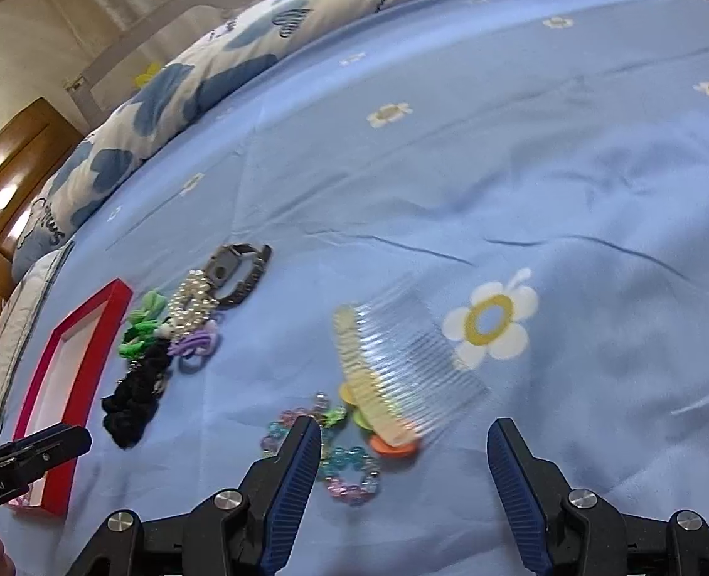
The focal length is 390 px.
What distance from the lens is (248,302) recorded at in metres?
0.28

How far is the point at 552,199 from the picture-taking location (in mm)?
199

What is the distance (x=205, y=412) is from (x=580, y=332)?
0.21 meters

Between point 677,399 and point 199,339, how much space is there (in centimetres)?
27.1

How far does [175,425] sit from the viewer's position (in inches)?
9.01

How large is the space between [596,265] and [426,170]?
16.1 cm

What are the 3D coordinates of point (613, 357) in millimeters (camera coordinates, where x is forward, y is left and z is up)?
(125, -101, -25)

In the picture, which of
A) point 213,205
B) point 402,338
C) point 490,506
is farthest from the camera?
point 213,205

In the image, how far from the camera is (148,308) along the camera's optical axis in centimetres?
33.8

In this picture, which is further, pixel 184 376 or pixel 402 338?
pixel 184 376

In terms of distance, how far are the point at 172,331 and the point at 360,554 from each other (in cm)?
23.2

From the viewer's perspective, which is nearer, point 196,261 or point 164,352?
point 164,352

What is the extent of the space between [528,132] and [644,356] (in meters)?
0.20

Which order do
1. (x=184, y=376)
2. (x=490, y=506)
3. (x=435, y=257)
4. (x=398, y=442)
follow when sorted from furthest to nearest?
1. (x=184, y=376)
2. (x=435, y=257)
3. (x=398, y=442)
4. (x=490, y=506)

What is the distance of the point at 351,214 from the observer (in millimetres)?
284

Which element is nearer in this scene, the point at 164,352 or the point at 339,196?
the point at 164,352

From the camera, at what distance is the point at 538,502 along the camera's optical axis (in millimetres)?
67

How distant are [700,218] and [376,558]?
0.22m

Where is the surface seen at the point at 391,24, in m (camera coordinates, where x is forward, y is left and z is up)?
(0.684, -0.058, 0.566)

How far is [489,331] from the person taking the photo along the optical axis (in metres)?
0.16

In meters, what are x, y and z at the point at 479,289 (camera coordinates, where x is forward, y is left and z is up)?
(0.177, -0.059, 0.000)

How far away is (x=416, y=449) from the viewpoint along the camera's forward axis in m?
0.14

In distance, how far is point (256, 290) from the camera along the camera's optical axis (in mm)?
281
